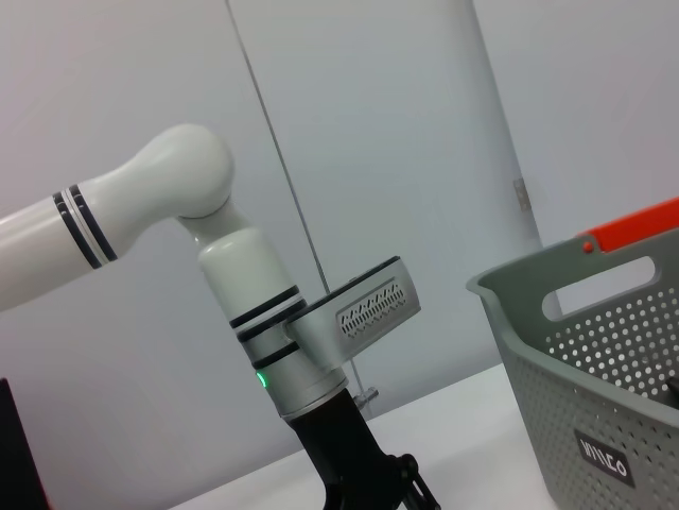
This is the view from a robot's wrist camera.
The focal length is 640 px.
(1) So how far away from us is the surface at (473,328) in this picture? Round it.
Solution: 89 cm
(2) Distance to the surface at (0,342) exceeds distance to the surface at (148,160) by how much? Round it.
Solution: 30 cm
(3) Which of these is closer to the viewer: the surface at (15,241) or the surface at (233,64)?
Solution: the surface at (15,241)
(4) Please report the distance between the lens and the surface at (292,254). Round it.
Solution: 83 cm
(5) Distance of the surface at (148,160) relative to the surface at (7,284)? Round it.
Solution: 13 cm
